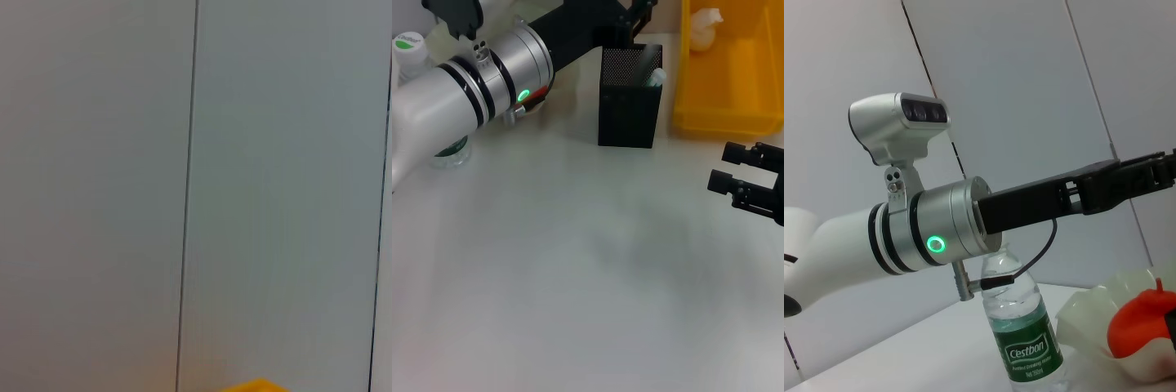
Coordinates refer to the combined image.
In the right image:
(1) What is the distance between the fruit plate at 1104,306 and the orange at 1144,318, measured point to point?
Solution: Around 11.4cm
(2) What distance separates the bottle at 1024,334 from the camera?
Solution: Around 48.1cm
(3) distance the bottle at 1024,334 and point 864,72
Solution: Around 61.9cm
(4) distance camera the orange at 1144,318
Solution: Around 47.2cm
